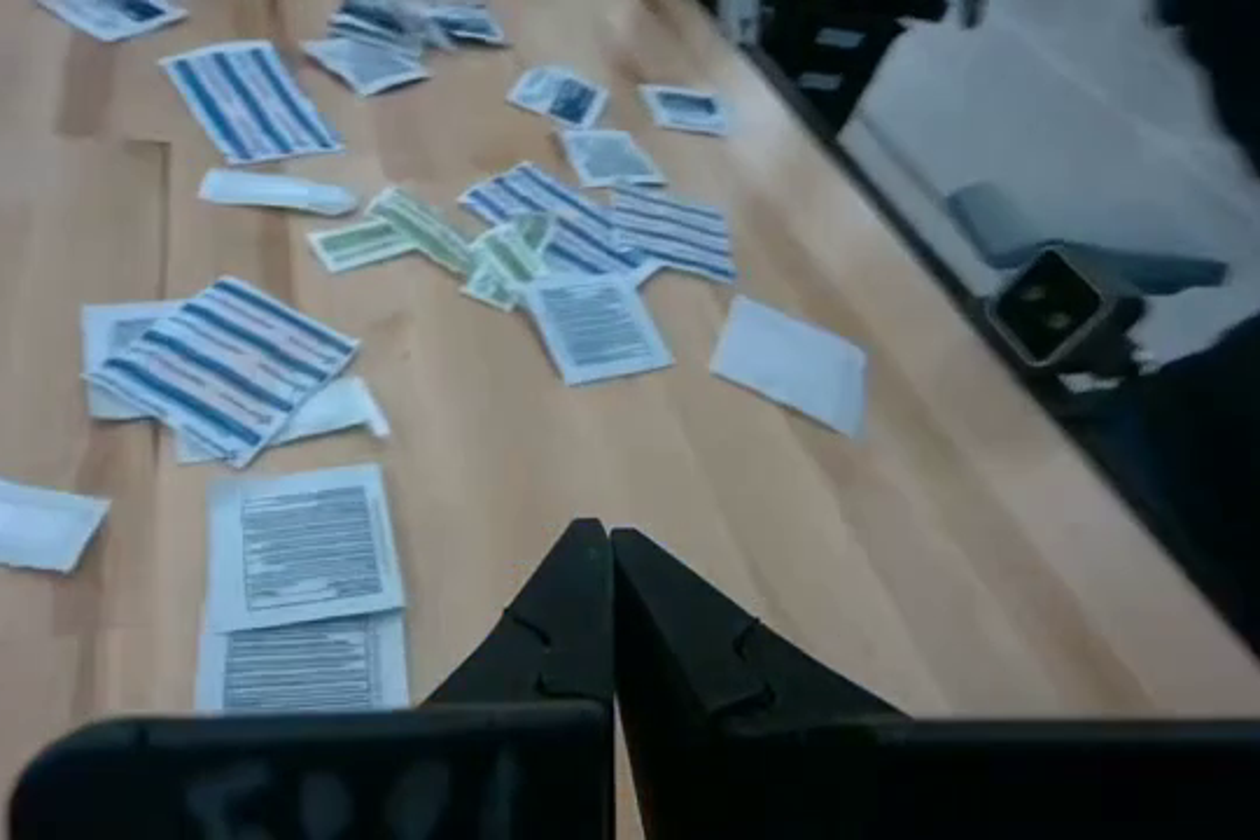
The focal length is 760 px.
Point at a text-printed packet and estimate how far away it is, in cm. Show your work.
Location: (304, 568)
Endpoints: (211, 557), (392, 538)
Span in pixels = sqrt((392 - 211)^2 + (557 - 538)^2) = 182 px
True span ≈ 4.8 cm
Distance = focal length * true span / span in pixels = 760 * 4.8 / 182 = 20.0 cm
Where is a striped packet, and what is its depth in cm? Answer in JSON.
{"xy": [253, 108], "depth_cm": 34.0}
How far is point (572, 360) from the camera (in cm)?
28.4
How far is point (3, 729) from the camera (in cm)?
16.5
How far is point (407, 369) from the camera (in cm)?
26.3
